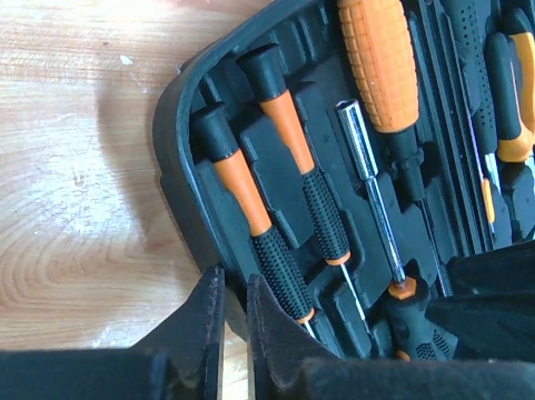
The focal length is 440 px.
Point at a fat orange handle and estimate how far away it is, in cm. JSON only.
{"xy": [376, 32], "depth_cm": 17.3}
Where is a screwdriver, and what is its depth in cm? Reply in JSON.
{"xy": [212, 132], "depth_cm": 14.1}
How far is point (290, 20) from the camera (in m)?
0.161
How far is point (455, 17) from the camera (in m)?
0.212
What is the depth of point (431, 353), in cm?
22.9
